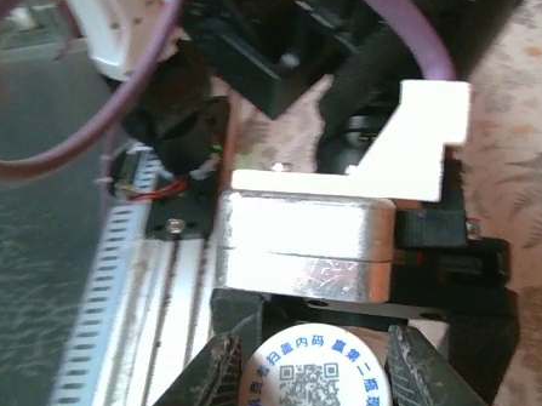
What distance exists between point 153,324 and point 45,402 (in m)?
0.103

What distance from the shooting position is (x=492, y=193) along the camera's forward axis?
429 millimetres

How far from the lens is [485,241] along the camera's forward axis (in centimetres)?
15.8

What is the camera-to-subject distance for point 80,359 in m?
0.416

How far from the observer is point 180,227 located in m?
0.474

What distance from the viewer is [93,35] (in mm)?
365

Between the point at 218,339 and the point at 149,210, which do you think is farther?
the point at 149,210

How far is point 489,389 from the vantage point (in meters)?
0.143

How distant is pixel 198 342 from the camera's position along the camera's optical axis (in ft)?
1.322

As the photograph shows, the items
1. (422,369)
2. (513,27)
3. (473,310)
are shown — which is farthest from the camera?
(513,27)

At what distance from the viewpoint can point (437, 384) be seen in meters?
0.070

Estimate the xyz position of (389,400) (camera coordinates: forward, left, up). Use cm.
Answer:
(8.2, -2.1, -3.5)

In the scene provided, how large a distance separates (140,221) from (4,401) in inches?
7.56

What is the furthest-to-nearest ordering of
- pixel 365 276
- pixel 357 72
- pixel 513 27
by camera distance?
pixel 513 27
pixel 357 72
pixel 365 276

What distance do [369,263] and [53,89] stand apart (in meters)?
0.693

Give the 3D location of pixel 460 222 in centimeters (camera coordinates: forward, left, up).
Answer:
(10.6, -4.3, -0.4)

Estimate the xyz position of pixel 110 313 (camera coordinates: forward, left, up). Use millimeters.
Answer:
(438, 144, -100)

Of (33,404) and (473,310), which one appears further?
(33,404)

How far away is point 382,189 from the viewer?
0.362 ft

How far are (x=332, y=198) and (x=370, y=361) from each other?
0.036 metres

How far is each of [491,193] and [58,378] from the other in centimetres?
41.6

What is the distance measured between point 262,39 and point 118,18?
0.186m

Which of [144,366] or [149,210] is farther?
[149,210]
